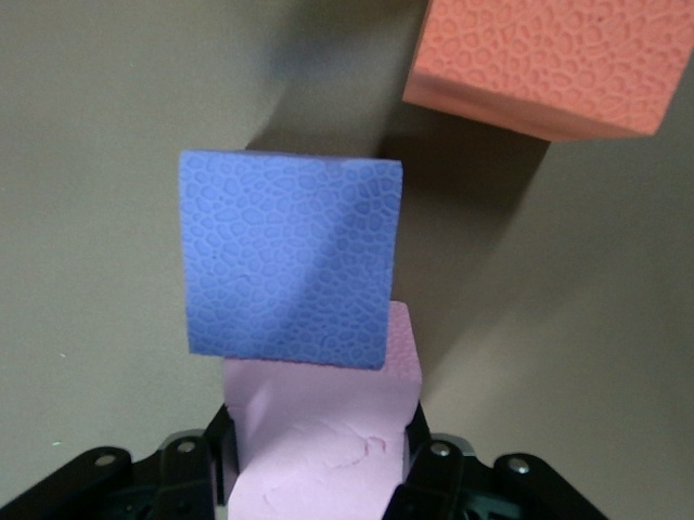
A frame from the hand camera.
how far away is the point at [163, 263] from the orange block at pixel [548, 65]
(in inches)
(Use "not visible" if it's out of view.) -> 6.3 in
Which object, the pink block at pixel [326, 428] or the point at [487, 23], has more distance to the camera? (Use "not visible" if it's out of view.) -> The pink block at pixel [326, 428]
